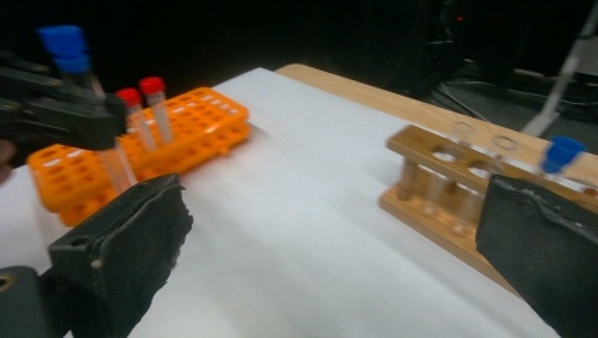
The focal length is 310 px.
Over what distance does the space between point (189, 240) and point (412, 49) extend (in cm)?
148.4

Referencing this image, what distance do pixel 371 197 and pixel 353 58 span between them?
141.2 centimetres

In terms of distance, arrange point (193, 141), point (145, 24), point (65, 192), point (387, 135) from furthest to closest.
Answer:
point (145, 24), point (387, 135), point (193, 141), point (65, 192)

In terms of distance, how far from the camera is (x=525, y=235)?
0.072 m

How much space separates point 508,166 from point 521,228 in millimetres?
180

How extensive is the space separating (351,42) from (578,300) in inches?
64.45

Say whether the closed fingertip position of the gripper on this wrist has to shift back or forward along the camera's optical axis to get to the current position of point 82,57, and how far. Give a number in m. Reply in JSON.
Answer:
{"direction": "forward", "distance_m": 0.044}

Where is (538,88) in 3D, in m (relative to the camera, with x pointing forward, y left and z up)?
(1.720, -1.355, 0.456)

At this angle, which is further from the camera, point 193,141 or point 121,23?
point 121,23

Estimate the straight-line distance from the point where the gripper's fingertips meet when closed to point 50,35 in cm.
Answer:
14.8

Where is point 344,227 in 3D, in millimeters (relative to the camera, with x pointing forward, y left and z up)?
(301, -45, -58)

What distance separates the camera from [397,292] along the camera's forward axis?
246mm

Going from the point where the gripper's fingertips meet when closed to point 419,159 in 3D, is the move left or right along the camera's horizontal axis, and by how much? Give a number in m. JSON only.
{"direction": "right", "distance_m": 0.088}

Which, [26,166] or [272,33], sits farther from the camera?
[272,33]

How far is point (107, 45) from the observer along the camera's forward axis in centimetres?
86.4

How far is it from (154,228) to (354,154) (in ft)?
1.102

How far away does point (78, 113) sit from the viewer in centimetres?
16.2

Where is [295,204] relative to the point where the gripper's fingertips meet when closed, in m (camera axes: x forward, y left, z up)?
(0.219, 0.012, -0.033)

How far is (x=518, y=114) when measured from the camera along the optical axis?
1542mm

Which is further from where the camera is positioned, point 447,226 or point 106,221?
point 447,226

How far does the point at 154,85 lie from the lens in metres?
0.311

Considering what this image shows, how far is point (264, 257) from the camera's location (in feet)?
0.930

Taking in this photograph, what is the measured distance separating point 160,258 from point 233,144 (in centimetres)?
36.5

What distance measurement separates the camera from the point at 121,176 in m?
0.190

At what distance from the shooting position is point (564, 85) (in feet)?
4.345

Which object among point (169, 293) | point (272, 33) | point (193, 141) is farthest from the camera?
point (272, 33)

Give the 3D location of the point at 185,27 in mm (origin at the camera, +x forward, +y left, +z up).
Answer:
(1058, 392, 490)
